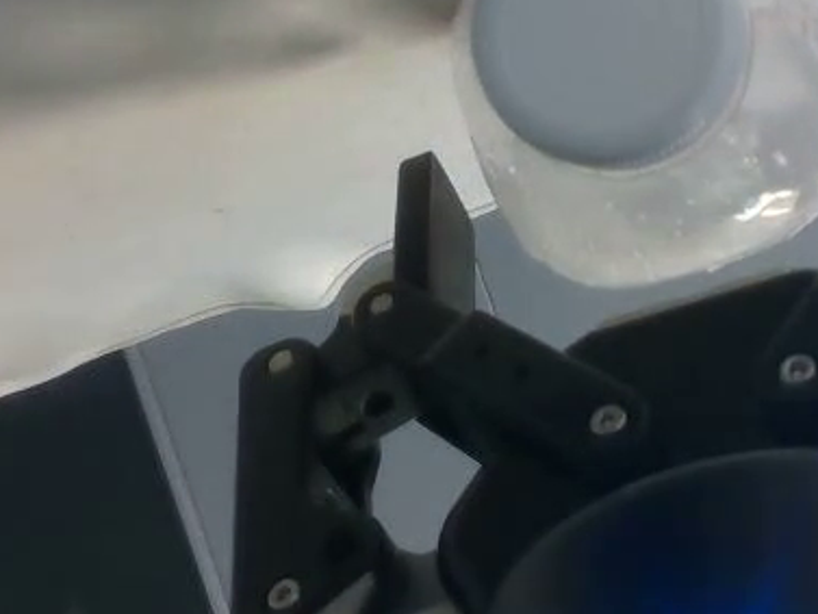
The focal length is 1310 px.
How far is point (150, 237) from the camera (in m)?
0.407
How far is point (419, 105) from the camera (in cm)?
34.2
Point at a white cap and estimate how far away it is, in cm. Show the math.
Location: (612, 29)
Edges: (471, 34), (747, 26)
Size in the image = √((747 − 471)² + (34 − 26)²) = 276 px
True size ≈ 3.2 cm
Distance = focal length × true size ÷ size in the image = 1310 × 3.2 ÷ 276 = 15.2 cm
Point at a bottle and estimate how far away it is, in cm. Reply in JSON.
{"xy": [665, 105], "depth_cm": 15.1}
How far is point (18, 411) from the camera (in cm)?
122.1
